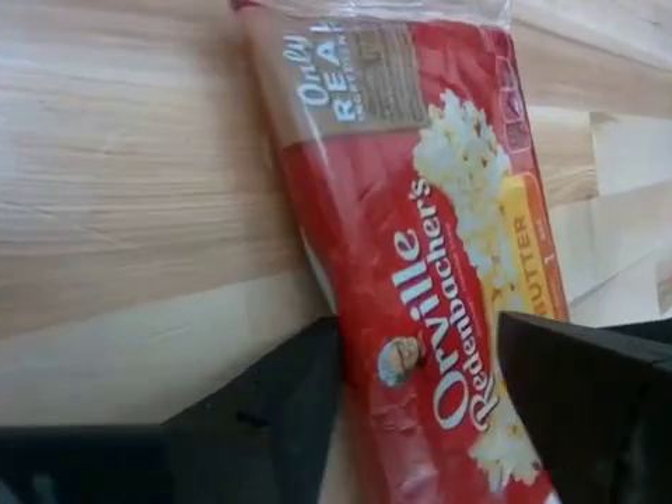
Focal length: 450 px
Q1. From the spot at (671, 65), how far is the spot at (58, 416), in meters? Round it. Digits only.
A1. 0.45

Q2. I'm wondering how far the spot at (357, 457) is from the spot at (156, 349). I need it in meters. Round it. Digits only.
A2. 0.05

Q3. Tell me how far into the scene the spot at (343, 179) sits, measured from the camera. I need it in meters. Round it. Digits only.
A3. 0.09

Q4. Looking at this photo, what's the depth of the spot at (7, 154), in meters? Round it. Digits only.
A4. 0.07

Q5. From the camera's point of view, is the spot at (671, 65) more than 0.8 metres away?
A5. no

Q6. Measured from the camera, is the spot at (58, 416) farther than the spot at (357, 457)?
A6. no

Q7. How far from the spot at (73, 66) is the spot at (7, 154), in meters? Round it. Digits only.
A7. 0.02

